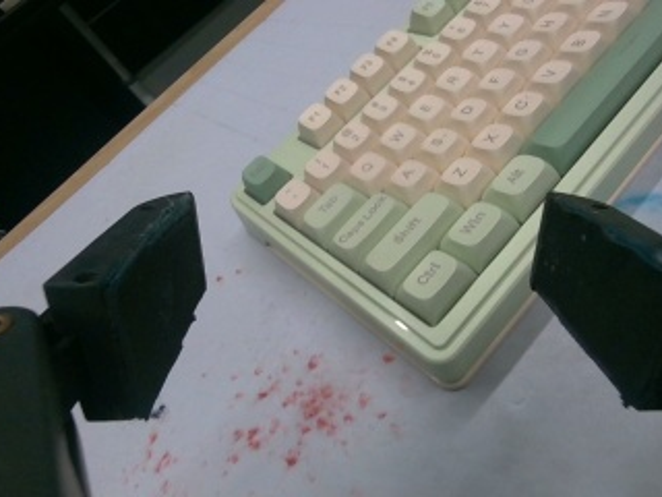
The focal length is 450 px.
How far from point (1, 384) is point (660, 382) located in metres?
0.096

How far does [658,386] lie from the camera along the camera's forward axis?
0.072 m

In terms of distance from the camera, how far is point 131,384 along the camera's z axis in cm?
7.5

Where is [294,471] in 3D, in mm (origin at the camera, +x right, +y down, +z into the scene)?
(-15, 92, 186)

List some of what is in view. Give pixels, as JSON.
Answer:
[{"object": "Ctrl key", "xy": [435, 278]}]

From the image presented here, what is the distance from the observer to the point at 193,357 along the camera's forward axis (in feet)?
0.791

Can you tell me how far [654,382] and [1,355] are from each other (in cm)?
9.8

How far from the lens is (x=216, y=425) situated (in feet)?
0.697

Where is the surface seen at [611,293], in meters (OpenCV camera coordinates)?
(0.052, 0.008, 0.081)

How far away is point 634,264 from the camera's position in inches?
2.95

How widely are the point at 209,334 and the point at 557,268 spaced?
193 mm

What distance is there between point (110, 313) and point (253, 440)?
0.496 feet

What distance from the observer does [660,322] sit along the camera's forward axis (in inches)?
2.74

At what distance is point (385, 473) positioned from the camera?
170 mm

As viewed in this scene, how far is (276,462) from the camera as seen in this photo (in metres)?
0.191
